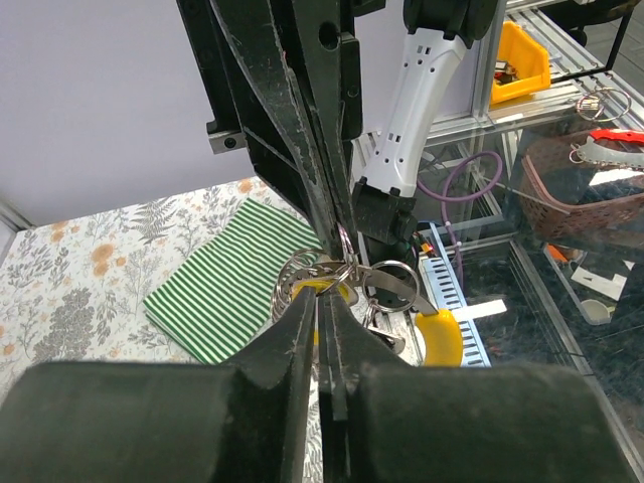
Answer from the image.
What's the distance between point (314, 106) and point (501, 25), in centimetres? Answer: Just about 68.1 cm.
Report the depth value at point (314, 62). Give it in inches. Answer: It's 5.6 in away.
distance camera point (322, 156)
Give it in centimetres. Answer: 14.7 cm from the camera.
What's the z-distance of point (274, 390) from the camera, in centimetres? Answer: Its depth is about 4.2 cm.
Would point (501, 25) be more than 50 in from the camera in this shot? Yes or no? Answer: no
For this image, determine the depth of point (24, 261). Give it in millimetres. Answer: I'd estimate 777 mm.
